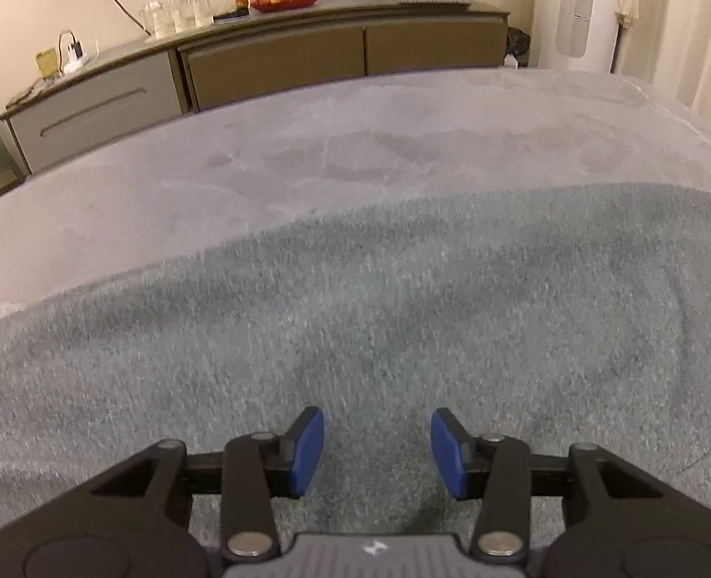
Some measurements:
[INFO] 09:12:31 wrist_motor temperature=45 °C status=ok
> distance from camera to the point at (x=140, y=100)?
113.1 cm
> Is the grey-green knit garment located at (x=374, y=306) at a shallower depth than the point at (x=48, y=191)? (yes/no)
yes
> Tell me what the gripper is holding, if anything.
Nothing; its jaws are open.
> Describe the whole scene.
A grey-green piece of fabric is spread over a pale, marbled-looking surface, with a dark gripper with blue fingertip pads in front of it. Behind are a counter with brown and grey fronts, some clear containers and a red item on top, and a pale curtain or cloth at the right.
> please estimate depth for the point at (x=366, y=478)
17.0 cm
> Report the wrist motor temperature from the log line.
45 °C
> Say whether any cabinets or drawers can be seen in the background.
Yes, along the back.
